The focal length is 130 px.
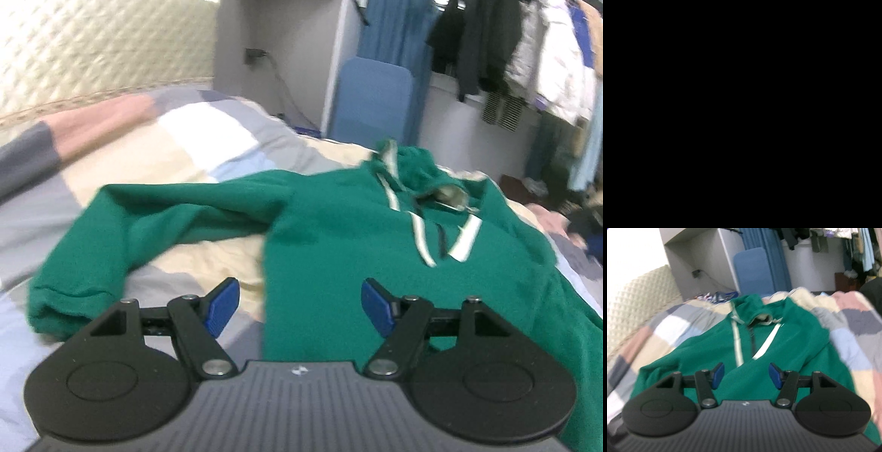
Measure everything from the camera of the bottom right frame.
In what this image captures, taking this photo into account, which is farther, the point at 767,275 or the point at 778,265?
the point at 778,265

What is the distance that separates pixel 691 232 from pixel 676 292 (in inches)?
25.73

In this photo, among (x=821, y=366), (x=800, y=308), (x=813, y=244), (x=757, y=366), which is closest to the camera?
(x=821, y=366)

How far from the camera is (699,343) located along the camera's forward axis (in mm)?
474

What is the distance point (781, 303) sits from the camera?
52.9 cm

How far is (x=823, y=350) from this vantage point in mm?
285

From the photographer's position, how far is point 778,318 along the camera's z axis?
485 mm

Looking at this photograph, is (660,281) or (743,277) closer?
(660,281)

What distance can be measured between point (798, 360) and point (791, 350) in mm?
68

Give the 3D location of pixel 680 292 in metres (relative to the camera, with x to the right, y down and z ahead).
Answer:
(-0.654, -0.426, 1.088)

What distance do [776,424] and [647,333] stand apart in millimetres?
766

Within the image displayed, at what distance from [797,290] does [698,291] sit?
1.209 m

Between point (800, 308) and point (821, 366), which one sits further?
point (800, 308)

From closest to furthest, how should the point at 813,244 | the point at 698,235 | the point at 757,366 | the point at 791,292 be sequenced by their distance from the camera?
the point at 757,366 < the point at 791,292 < the point at 698,235 < the point at 813,244

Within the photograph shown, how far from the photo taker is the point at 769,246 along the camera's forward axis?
5.400 feet

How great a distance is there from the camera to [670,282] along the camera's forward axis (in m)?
0.965

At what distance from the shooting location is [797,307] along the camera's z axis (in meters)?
0.444

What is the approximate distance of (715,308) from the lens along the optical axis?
80.7 cm

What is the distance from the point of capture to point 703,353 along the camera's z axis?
0.432 m

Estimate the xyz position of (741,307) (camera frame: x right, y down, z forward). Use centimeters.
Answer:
(-2.2, -12.8, 57.7)

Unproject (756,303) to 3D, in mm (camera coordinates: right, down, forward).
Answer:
(42, -135, 535)

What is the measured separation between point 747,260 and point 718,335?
3.504 ft

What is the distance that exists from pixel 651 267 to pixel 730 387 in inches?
50.56
